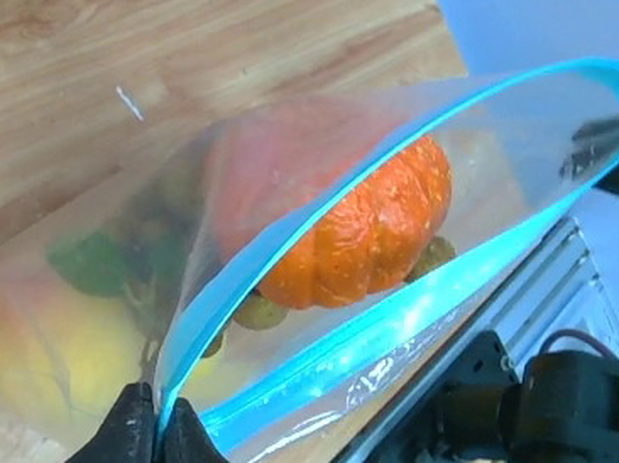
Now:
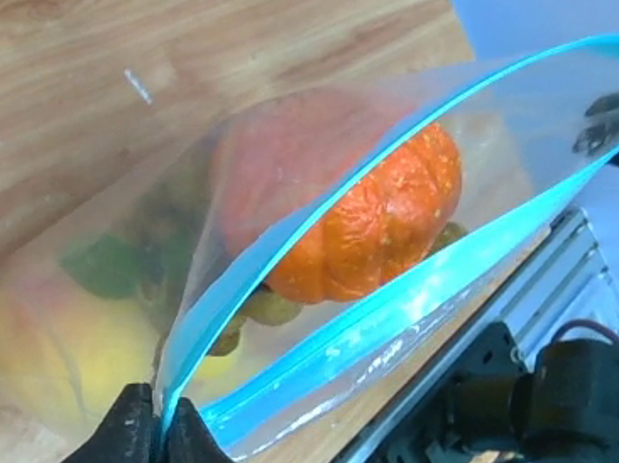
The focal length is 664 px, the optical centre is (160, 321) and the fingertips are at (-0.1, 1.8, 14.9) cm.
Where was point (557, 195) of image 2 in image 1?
[543, 220]
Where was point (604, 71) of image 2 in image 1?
[589, 96]
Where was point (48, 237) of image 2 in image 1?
[36, 231]
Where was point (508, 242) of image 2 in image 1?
[496, 264]
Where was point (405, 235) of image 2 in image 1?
[395, 245]
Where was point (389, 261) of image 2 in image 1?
[379, 269]
